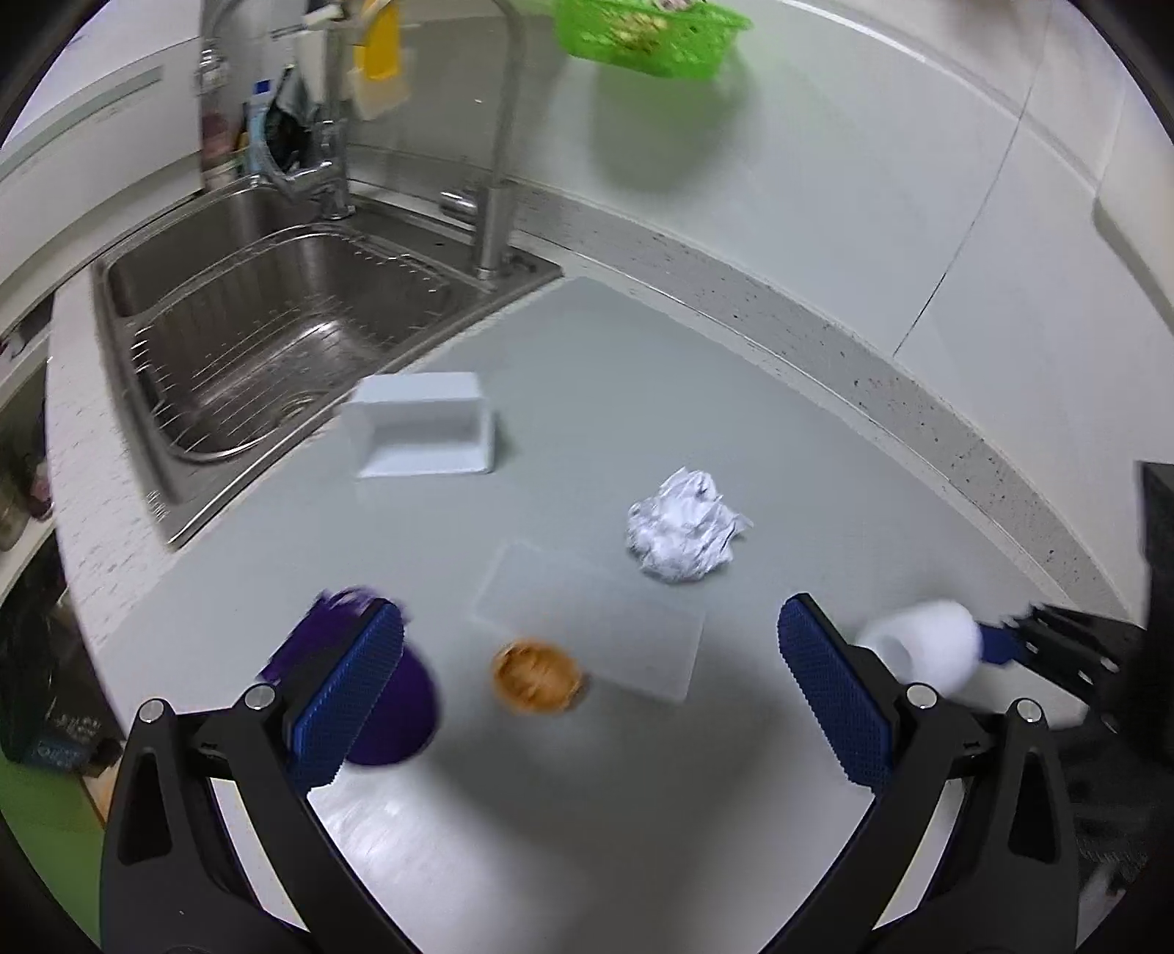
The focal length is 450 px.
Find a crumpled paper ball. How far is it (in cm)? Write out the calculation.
Pixel: (687, 536)
Edge pixels: (640, 564), (723, 501)
Size in pixels = √((723 - 640)² + (564 - 501)²) = 104 px
Physical size ≈ 5.0 cm
Distance from the camera = focal length · physical size / size in pixels = 450 · 5.0 / 104 = 21.6 cm
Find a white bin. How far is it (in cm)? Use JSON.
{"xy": [425, 425], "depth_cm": 23.0}
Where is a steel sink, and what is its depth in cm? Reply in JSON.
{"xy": [257, 338], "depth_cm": 43.8}
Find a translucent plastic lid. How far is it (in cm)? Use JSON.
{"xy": [587, 624], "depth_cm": 20.7}
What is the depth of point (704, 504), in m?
0.202
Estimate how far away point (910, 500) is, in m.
0.312
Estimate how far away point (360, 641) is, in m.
0.086
